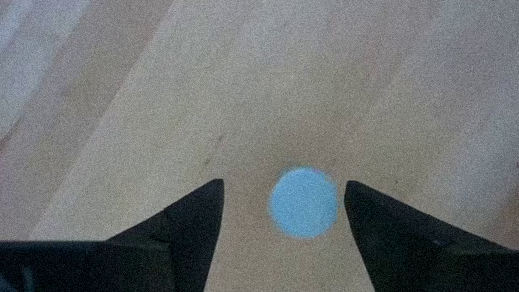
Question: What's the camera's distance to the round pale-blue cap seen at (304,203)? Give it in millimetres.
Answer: 99 mm

